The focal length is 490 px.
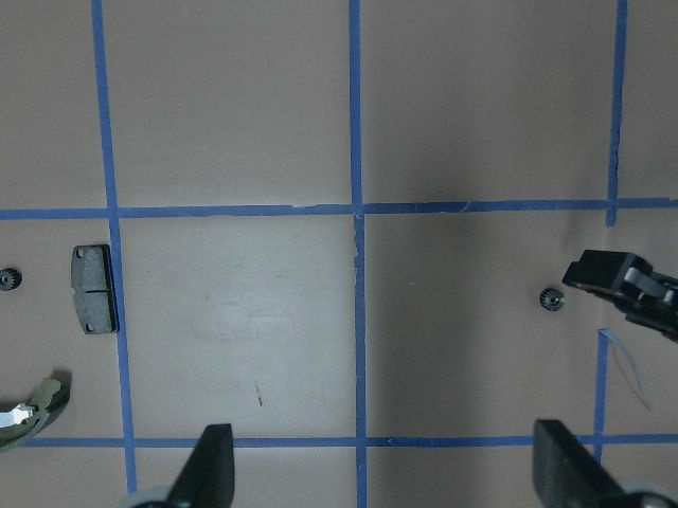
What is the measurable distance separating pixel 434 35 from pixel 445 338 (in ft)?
0.946

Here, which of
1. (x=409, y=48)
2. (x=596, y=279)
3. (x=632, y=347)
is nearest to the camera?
(x=596, y=279)

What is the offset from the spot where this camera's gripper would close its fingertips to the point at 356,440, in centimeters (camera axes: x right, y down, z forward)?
(0.3, 13.3, 34.4)

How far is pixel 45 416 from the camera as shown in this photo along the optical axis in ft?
1.570

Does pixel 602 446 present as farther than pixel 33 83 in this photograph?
Yes

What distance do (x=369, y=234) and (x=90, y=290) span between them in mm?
279

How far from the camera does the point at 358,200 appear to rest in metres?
0.474

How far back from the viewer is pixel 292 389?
1.639 feet

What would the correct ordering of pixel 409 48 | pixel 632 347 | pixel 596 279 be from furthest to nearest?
pixel 632 347 > pixel 409 48 > pixel 596 279

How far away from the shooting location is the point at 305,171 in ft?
1.547

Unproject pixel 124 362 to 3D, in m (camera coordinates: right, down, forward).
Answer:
(-0.221, 0.109, 0.500)

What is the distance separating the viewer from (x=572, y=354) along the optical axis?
488 mm

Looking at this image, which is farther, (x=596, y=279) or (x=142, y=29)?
(x=142, y=29)

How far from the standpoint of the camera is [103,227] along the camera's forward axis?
48.3cm

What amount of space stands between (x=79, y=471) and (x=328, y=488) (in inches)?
10.36

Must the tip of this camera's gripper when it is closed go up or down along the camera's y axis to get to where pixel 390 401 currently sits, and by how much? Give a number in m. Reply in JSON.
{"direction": "down", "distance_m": 0.091}

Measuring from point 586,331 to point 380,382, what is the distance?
20.9 cm

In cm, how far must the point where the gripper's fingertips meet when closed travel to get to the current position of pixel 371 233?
32.8

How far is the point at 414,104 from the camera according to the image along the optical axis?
46.1cm

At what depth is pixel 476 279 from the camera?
18.94 inches

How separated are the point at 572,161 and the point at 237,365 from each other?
0.382 meters

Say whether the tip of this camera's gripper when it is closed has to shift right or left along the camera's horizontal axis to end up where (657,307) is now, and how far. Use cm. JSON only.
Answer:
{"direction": "right", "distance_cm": 20.6}

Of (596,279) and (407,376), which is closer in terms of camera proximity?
(596,279)

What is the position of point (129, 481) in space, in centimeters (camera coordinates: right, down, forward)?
(-22.3, 23.7, 51.7)

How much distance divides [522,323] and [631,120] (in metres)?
0.217

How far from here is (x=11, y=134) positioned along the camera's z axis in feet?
1.553

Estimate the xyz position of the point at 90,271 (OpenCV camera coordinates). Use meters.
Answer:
(-0.245, 0.015, 0.479)
